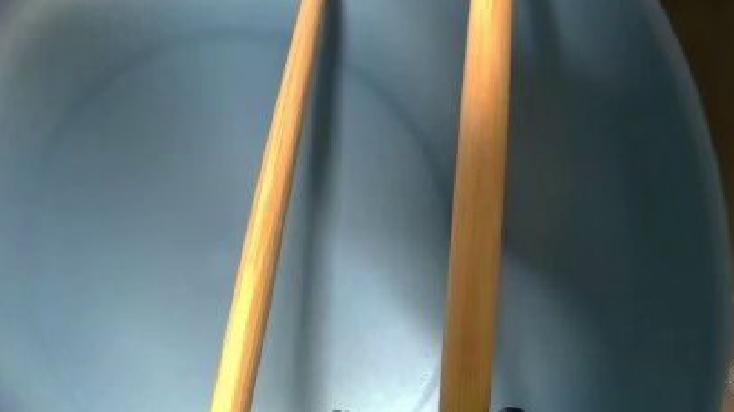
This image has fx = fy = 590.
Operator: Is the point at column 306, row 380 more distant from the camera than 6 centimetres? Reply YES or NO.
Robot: YES
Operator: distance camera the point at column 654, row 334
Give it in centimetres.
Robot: approx. 9.4 centimetres
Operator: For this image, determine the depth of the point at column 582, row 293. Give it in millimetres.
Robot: approx. 118 millimetres
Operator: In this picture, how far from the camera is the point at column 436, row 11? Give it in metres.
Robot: approx. 0.128 metres
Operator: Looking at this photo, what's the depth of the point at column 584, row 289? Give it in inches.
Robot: approx. 4.6 inches
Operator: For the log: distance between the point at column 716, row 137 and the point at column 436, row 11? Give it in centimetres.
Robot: approx. 6.7 centimetres
